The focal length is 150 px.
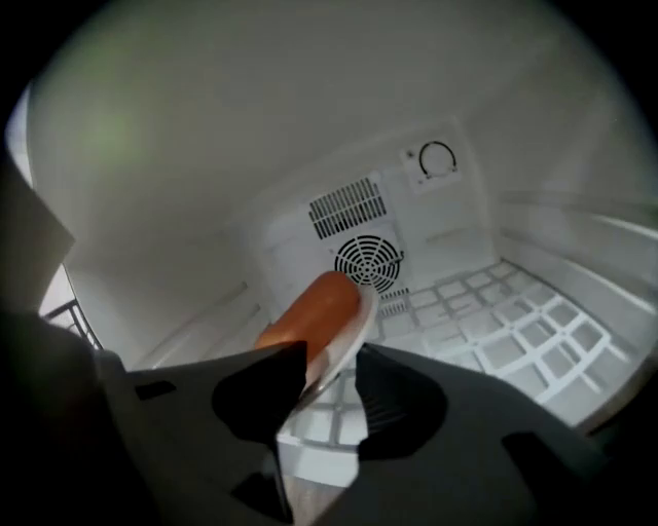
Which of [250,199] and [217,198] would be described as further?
[250,199]

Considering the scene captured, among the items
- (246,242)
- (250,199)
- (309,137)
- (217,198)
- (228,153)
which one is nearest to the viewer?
(228,153)

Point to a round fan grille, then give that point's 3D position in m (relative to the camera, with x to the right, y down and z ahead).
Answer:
(368, 262), at (0.054, 0.000, 0.209)

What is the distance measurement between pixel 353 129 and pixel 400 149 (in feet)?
0.216

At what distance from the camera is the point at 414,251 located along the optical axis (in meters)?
0.194

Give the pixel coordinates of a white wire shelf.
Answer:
(514,329)

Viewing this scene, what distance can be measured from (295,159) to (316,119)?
64 mm

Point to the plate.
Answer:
(355,327)

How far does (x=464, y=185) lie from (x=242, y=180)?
0.949 feet

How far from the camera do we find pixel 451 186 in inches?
6.28

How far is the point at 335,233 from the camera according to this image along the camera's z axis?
8.20 inches

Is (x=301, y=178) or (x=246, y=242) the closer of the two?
(x=301, y=178)

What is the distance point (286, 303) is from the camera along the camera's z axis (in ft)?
0.803

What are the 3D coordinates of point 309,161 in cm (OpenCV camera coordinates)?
(-2.6, -13.7, 18.8)

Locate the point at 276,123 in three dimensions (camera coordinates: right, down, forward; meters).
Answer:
(-0.048, -0.125, 0.108)

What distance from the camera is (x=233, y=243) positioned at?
0.779ft

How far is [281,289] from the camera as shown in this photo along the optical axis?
0.242m

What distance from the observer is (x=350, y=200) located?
0.641ft

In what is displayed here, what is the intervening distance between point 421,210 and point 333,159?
134 mm

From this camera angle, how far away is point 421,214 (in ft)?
0.593
